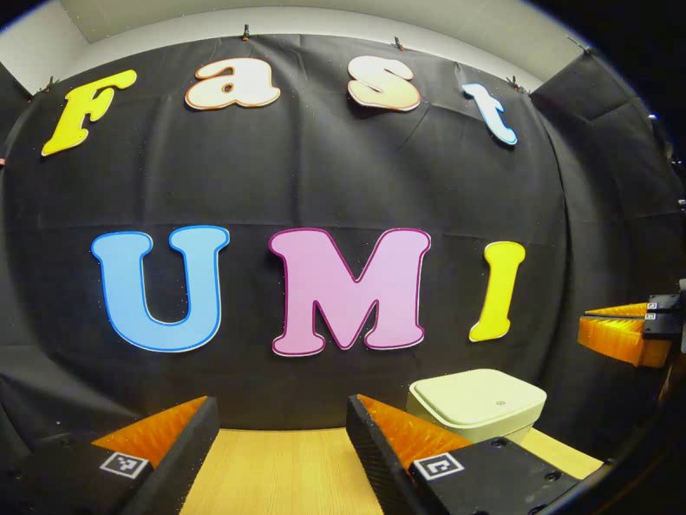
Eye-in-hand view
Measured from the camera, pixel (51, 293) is 38.0cm away.
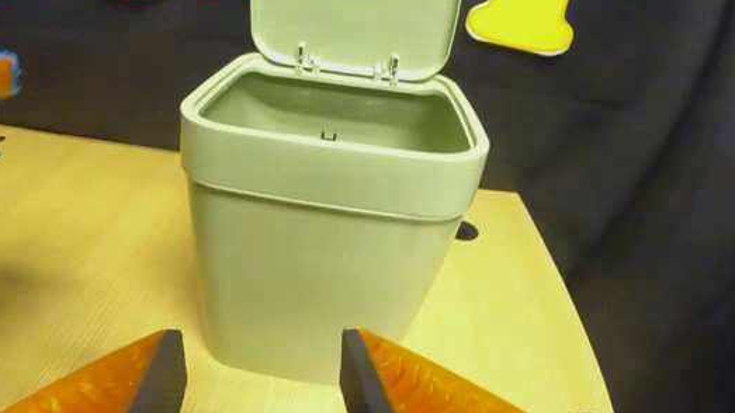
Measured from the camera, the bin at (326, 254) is 29.3cm away.
